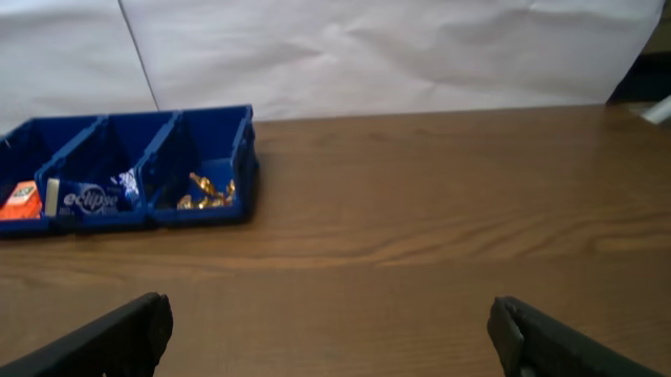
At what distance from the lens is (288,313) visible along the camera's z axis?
0.977ft

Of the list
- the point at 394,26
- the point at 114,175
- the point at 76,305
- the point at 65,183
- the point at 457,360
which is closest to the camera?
the point at 457,360

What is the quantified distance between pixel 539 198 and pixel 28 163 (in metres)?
0.636

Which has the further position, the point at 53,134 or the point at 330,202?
the point at 53,134

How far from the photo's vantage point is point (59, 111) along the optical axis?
0.577 metres

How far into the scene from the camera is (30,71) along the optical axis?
538 mm

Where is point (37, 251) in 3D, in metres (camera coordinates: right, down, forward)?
(-0.320, 0.065, 0.367)

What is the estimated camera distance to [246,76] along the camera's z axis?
554 millimetres

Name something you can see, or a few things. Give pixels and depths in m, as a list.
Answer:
- blue candy packet (92, 197): 0.372 m
- blue tray (200, 113): 0.459 m

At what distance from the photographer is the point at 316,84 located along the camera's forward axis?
1.862ft

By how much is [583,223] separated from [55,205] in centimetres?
55.7

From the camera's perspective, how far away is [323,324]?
0.289m

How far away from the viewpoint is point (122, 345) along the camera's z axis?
7.5 cm

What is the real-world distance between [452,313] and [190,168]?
36.3cm

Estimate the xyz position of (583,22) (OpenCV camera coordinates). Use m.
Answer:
(0.391, -0.265, 0.533)

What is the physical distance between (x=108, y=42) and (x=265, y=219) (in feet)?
1.265

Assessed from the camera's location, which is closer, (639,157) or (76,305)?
(76,305)

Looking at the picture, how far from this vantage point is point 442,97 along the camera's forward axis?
59.4cm
